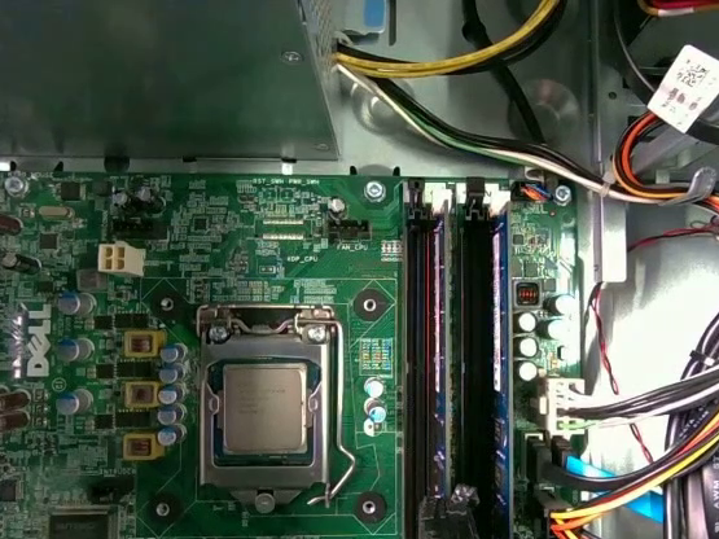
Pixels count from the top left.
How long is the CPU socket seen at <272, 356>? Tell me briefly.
Maybe 7.3 cm.
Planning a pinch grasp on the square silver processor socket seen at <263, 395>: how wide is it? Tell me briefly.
Maybe 3.0 cm.
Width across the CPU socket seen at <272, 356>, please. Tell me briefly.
Something like 5.0 cm.
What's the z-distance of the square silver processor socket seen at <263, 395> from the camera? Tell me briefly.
About 18.5 cm.
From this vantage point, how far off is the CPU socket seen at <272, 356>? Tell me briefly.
The CPU socket seen at <272, 356> sits about 18.6 cm away.
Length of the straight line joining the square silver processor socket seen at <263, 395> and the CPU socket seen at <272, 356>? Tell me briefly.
Close to 1.4 cm.
